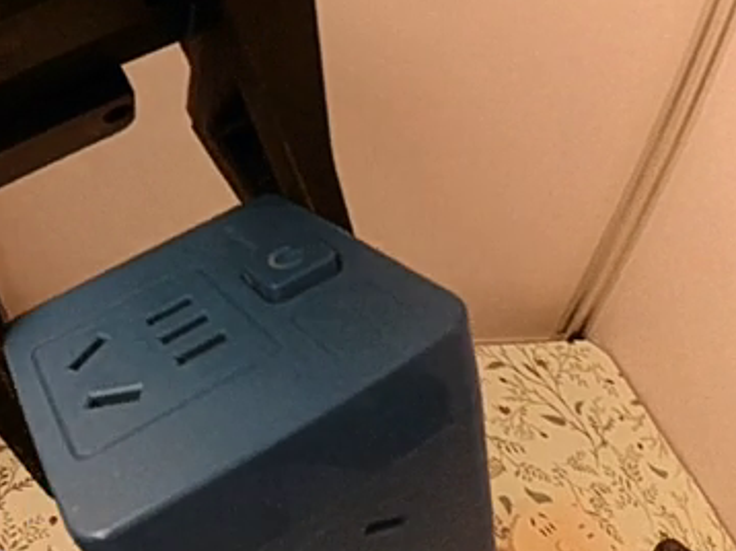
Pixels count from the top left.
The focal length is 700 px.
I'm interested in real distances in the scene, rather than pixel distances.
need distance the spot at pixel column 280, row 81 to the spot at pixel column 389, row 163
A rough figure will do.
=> 576 mm
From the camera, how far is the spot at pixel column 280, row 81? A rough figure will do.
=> 121 mm
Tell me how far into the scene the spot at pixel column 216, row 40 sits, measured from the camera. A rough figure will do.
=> 129 mm
